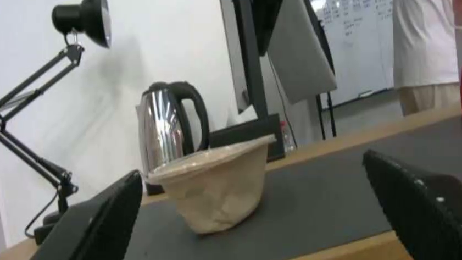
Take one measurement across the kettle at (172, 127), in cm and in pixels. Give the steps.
True size ≈ 19.9 cm
Edge pixels: (139, 130), (208, 124)
Apparent size = √((208 − 139)² + (130 − 124)²) = 69 px
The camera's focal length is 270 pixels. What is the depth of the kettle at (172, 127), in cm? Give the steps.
Distance = focal length × true size / apparent size = 270 × 19.9 / 69 = 77.9 cm
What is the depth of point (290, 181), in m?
0.497
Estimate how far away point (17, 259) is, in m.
0.501
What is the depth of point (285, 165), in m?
0.666
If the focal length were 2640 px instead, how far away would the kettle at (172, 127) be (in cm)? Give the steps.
Distance = focal length × true size / apparent size = 2640 × 19.9 / 69 = 761.4 cm
